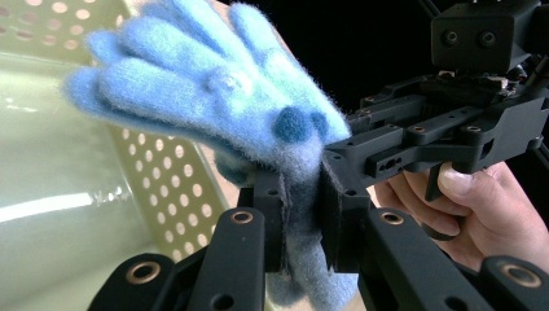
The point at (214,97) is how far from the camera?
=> 3.4 in.
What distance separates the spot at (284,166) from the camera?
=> 3.7 in.
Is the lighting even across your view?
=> No, the basket area is brightly lit while the upper right background is nearly black.
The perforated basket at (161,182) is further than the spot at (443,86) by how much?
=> 1.9 in.
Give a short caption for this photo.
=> Gripper holding fuzzy blue fabric item
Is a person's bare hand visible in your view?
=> Yes, on the right
